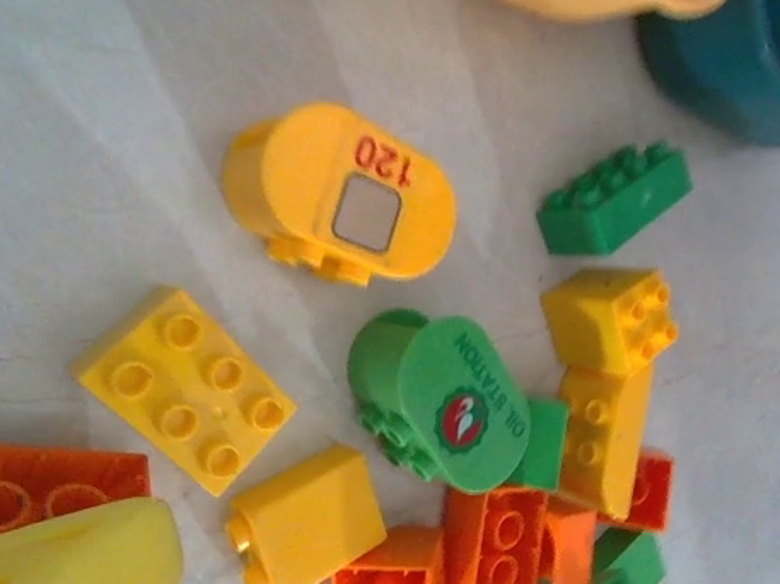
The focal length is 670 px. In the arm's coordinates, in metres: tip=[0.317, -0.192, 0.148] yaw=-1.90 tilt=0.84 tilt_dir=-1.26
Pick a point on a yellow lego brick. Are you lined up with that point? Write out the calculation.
Yellow lego brick: pixel (296, 528)
Going straight down, the gripper lands at: (208, 417)
Offset right in the picture ≈ 0.027 m
Offset up in the picture ≈ -0.037 m
Picture right, in the arm's axes = (cos(yaw), sin(yaw)) = (cos(-1.90), sin(-1.90)) = (-0.323, -0.946)
Picture up, in the arm's axes = (-sin(yaw), cos(yaw)) = (0.946, -0.323)
Move = offset right * picture right + offset up * picture up = 0.027 * (-0.323, -0.946) + (-0.037) * (0.946, -0.323) = (-0.044, -0.014) m
Target = tip + move = (0.317, -0.192) + (-0.044, -0.014) = (0.273, -0.206) m
Length of the move = sqrt((-0.044)^2 + (-0.014)^2) = 0.046 m
Lined up (within 0.02 m)? 0.046 >= 0.02, so no
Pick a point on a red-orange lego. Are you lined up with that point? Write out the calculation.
Red-orange lego: pixel (4, 489)
Going straight down, the gripper lands at: (208, 417)
Offset right in the picture ≈ -0.044 m
Offset up in the picture ≈ -0.011 m
Picture right, in the arm's axes = (cos(yaw), sin(yaw)) = (cos(-1.90), sin(-1.90)) = (-0.323, -0.946)
Picture up, in the arm's axes = (-sin(yaw), cos(yaw)) = (0.946, -0.323)
Move = offset right * picture right + offset up * picture up = -0.044 * (-0.323, -0.946) + (-0.011) * (0.946, -0.323) = (0.004, 0.045) m
Target = tip + move = (0.317, -0.192) + (0.004, 0.045) = (0.321, -0.147) m
Length of the move = sqrt(0.004^2 + 0.045^2) = 0.045 m
Lined up (within 0.02 m)? 0.045 >= 0.02, so no
